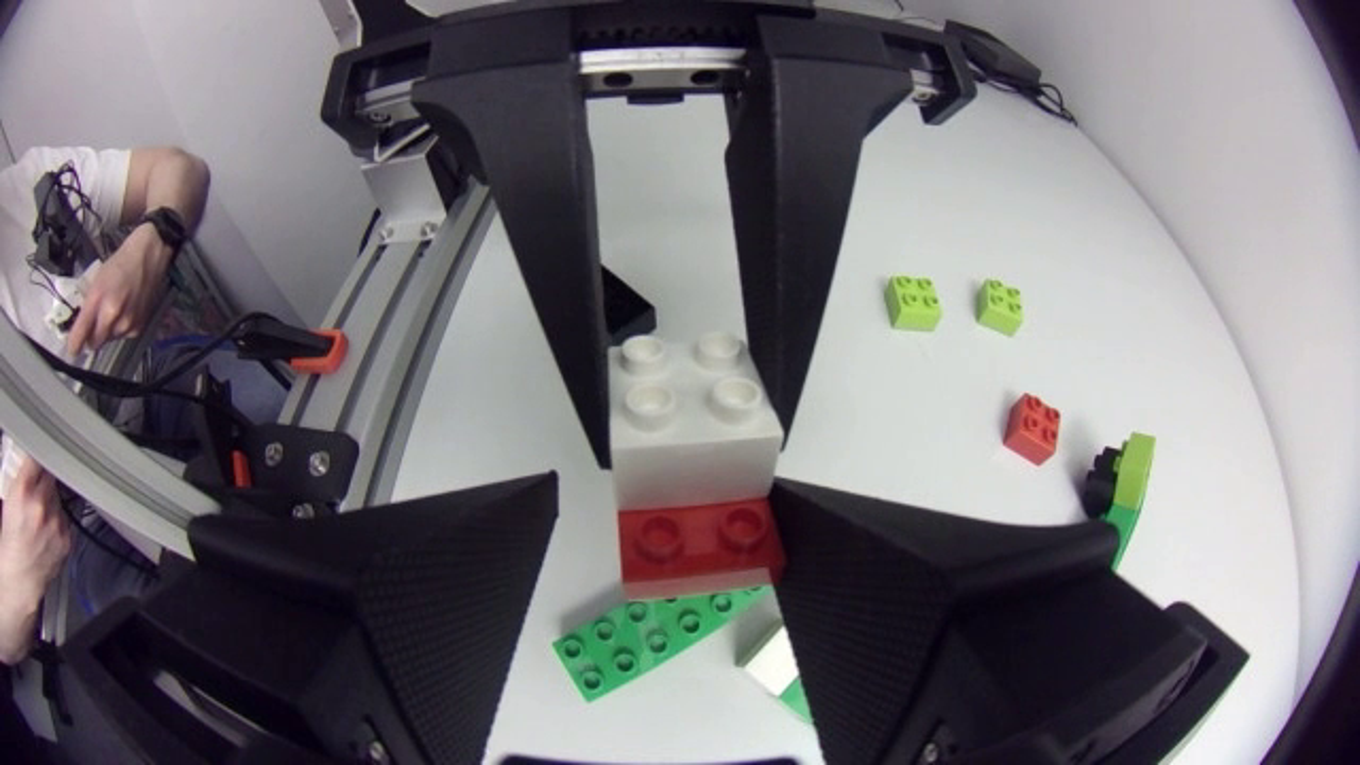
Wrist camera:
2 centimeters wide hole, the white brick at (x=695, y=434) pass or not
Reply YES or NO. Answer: NO
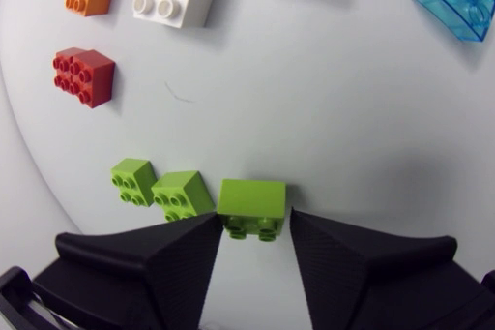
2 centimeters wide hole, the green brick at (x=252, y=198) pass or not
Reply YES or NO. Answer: NO
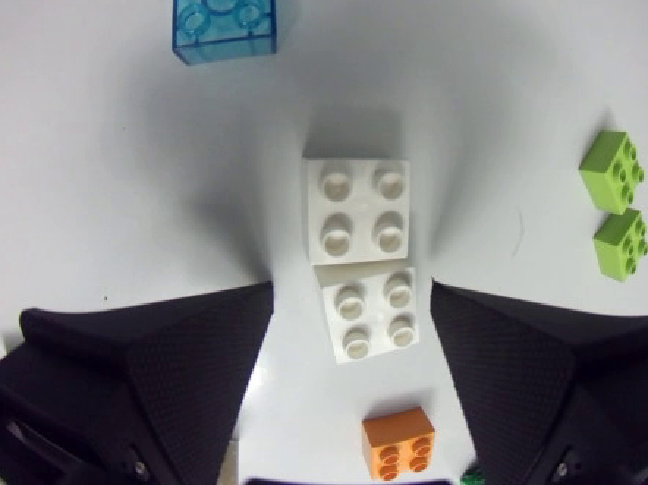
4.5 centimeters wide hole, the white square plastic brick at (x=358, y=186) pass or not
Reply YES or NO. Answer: YES
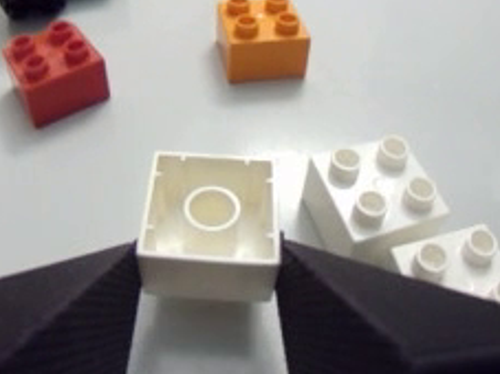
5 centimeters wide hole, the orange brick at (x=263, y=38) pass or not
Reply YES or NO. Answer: YES
